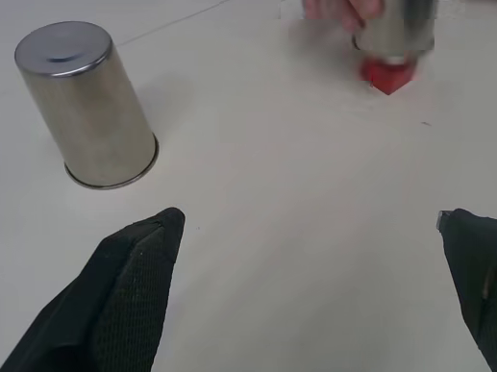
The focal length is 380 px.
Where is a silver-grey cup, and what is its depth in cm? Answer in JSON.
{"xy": [67, 61], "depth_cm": 19.0}
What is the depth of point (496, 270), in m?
0.07
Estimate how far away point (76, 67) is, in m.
0.19
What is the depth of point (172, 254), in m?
0.09
